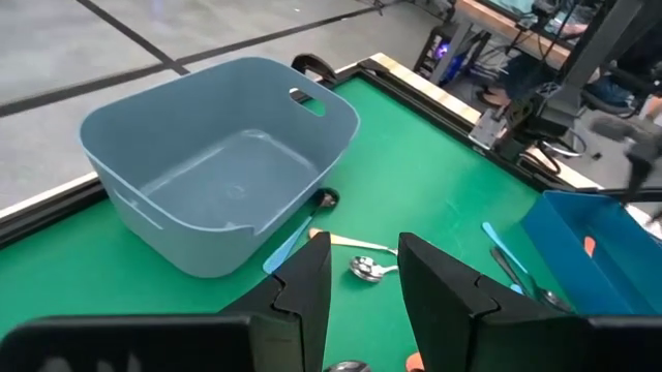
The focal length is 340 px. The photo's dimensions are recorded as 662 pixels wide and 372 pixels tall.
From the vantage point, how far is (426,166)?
1.968 ft

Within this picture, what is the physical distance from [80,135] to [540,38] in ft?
6.33

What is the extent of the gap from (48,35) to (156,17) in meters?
0.65

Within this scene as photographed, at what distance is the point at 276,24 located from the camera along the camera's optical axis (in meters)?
2.68

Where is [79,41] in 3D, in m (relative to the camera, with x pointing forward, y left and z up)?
(1.812, 1.397, 0.807)

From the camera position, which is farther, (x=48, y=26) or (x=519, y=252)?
(x=48, y=26)

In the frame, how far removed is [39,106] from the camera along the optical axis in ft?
4.74

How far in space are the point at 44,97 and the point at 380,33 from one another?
2.69 metres

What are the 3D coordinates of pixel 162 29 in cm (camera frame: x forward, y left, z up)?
(213.7, 110.4, 103.0)

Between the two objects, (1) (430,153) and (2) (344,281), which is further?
(1) (430,153)

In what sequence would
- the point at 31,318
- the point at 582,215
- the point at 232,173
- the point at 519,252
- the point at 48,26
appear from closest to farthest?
the point at 31,318 < the point at 232,173 < the point at 519,252 < the point at 582,215 < the point at 48,26

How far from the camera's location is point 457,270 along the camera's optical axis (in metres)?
0.08

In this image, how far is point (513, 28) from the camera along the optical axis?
160.4 cm

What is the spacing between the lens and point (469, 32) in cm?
181.6

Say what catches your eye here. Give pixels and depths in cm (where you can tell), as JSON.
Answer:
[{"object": "grey-blue bin", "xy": [222, 164], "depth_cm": 44.8}, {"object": "teal-handled spoon", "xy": [290, 246]}]

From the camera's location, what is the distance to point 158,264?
1.113ft

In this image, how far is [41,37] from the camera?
68.61 inches

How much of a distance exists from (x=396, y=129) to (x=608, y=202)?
15.62 inches
